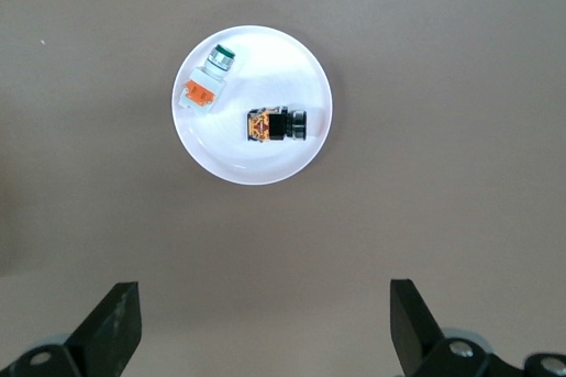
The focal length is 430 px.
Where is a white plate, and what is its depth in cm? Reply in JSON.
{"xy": [274, 71], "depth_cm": 49.7}
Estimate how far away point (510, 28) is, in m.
0.479
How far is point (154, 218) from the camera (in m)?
0.544
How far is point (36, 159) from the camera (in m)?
0.532
